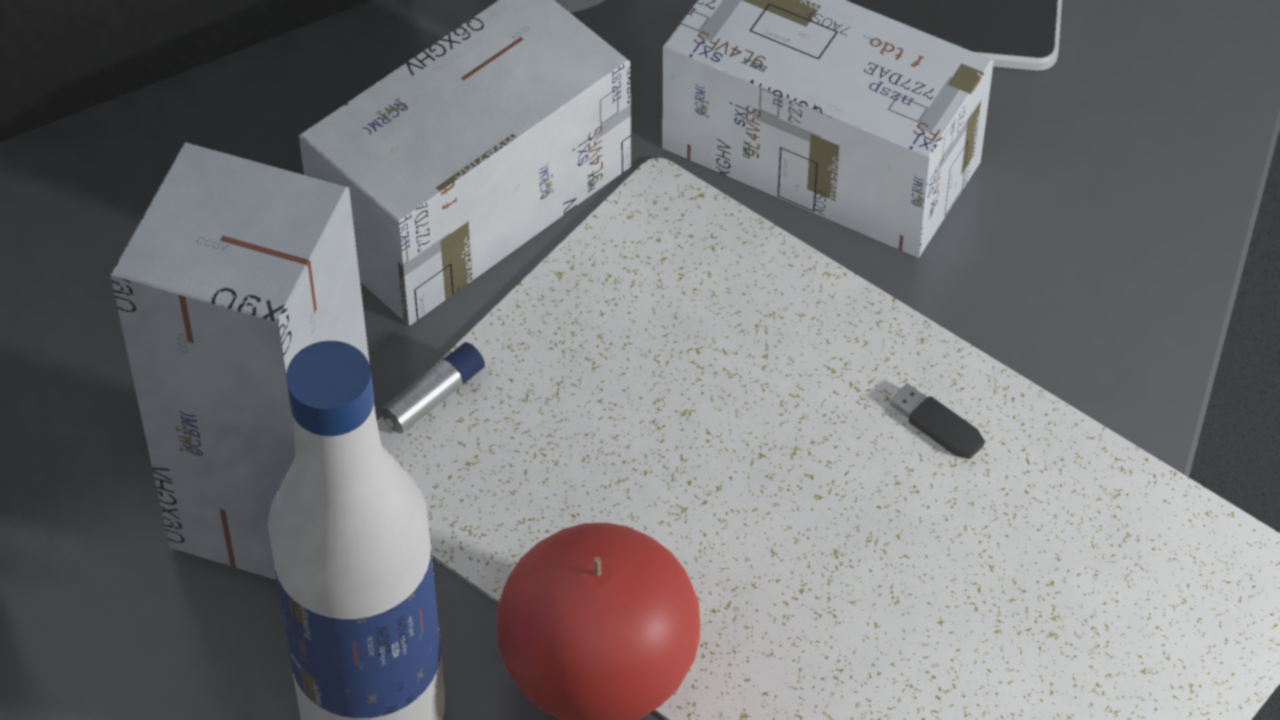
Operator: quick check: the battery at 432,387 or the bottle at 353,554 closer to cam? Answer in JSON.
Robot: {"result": "bottle"}
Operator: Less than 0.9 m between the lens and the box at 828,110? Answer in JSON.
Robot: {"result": false}
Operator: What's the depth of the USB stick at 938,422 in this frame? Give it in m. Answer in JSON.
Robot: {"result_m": 1.41}
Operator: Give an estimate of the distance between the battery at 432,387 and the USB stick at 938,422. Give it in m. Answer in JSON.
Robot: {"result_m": 0.22}
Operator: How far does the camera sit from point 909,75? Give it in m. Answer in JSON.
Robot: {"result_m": 1.44}
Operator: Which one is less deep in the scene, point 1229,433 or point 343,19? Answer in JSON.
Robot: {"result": "point 343,19"}
